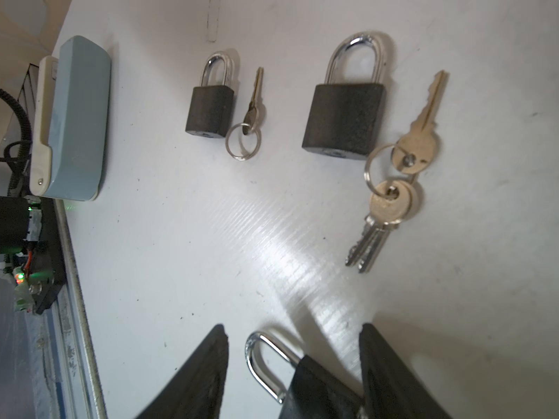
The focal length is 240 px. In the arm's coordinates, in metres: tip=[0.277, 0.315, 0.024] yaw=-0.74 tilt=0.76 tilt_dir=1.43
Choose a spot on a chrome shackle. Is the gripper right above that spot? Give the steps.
Chrome shackle: at (274, 342)
Where the gripper would land: (311, 323)
Gap right in the image: about -0.020 m
Gap up in the image: about -0.012 m
Image right, in the arm's axes = (cos(yaw), sin(yaw)) = (cos(-0.74), sin(-0.74)) = (0.738, -0.674)
Image up, in the arm's axes = (-sin(yaw), cos(yaw)) = (0.674, 0.738)
Move = gap right * image right + gap up * image up = -0.020 * (0.738, -0.674) + (-0.012) * (0.674, 0.738) = (-0.023, 0.005) m
New position = tip + move = (0.277, 0.315) + (-0.023, 0.005) = (0.254, 0.320) m
Length of the move = sqrt((-0.023)^2 + 0.005^2) = 0.024 m
Lined up (within 0.02 m)? 0.024 >= 0.02, so no
